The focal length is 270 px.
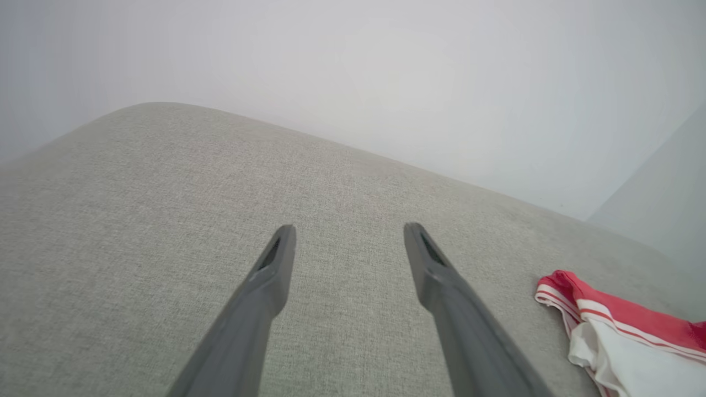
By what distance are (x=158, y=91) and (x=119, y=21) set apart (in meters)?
0.133

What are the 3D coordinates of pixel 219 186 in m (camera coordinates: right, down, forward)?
(-0.128, -0.001, 0.267)

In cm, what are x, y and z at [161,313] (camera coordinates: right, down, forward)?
(-11.5, 7.7, 16.2)

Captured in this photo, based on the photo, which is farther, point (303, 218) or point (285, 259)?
point (303, 218)

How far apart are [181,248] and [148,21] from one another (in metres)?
0.511

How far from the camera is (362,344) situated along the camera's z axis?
0.180 m

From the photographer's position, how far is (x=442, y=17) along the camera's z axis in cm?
47.3

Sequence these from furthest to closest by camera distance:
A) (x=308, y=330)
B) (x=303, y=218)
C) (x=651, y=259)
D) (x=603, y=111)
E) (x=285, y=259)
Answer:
1. (x=603, y=111)
2. (x=651, y=259)
3. (x=303, y=218)
4. (x=308, y=330)
5. (x=285, y=259)

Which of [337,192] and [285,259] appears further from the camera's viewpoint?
[337,192]

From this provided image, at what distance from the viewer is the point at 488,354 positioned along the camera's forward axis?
5.7 centimetres

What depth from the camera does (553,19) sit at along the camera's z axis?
472 millimetres

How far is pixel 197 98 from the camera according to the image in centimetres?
56.2

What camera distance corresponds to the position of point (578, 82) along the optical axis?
1.761ft

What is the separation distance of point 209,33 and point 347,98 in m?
0.280

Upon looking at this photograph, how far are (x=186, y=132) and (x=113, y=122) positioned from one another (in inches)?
3.55

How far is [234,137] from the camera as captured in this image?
360 millimetres

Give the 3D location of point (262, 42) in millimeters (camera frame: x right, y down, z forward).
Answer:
(-161, -271, 502)

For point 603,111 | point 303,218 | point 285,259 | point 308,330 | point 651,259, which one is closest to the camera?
point 285,259

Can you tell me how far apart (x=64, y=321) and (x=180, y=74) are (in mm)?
525

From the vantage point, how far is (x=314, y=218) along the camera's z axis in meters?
0.261

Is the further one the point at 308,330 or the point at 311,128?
the point at 311,128

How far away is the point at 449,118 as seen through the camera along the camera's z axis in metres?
0.580

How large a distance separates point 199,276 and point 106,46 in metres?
0.591
